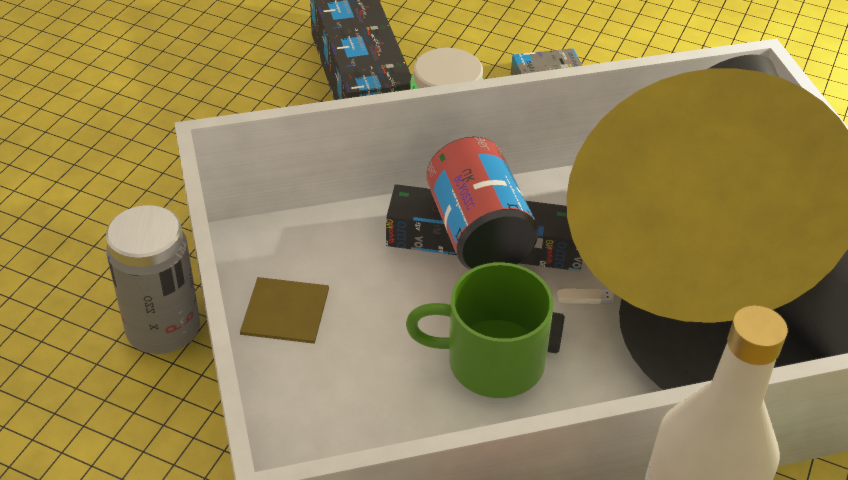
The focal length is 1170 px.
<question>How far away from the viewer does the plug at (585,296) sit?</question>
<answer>Looks like 1065 mm.</answer>
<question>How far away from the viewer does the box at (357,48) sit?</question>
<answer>Looks like 1232 mm.</answer>
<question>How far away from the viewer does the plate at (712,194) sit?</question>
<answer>Looks like 1006 mm.</answer>
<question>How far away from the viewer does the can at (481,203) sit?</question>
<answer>Looks like 991 mm.</answer>
